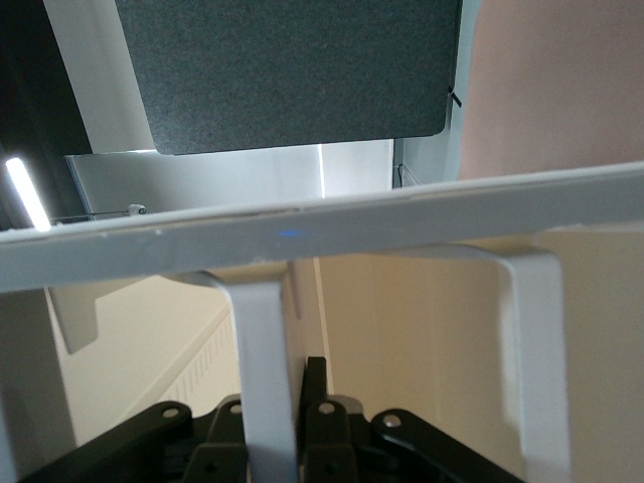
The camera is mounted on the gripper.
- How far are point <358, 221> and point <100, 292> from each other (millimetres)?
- About 99 mm
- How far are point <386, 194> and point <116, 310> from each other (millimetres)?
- About 116 mm
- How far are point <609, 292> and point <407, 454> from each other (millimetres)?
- About 123 mm
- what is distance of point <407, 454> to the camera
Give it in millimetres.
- About 100 mm
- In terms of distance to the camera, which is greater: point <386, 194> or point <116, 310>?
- Point <116, 310>
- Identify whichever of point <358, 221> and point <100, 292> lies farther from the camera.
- Point <100, 292>
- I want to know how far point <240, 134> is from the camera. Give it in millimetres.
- About 2652 mm
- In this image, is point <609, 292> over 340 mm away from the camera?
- Nope
